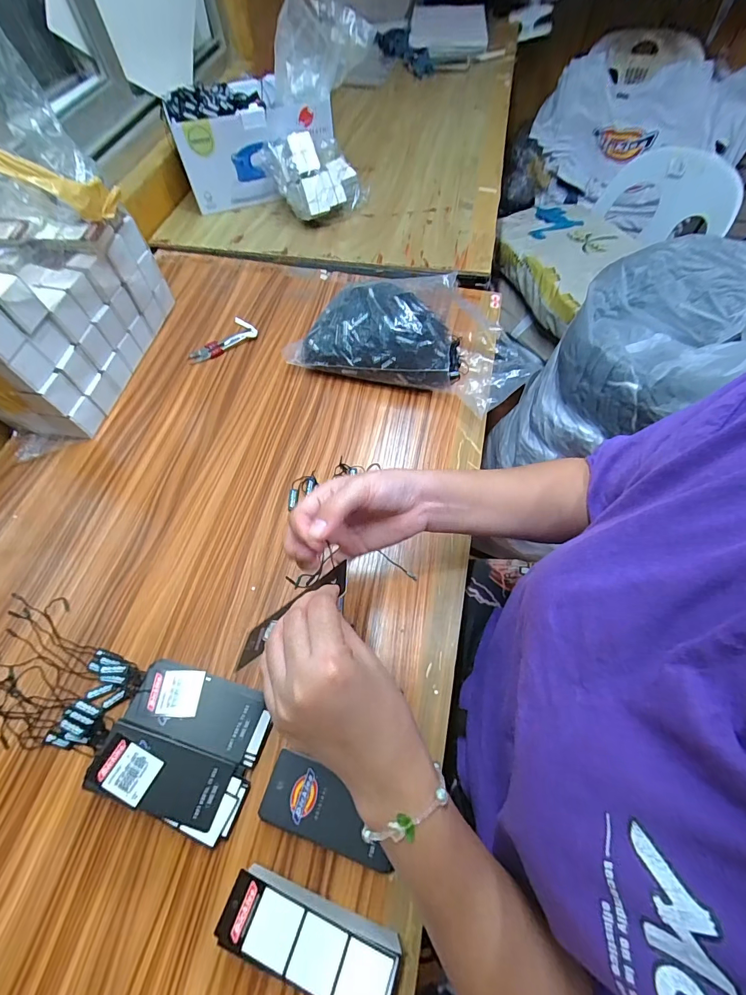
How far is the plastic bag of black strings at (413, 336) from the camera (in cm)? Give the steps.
Endpoints: (324, 307), (541, 364)
True size ~ 30.3 cm
Apparent size = sqrt((541 - 324)**2 + (364 - 307)**2) = 224 px
Focal length ~ 400 px
Distance from the camera = focal length * true size / apparent size = 400 * 30.3 / 224 = 54.1 cm
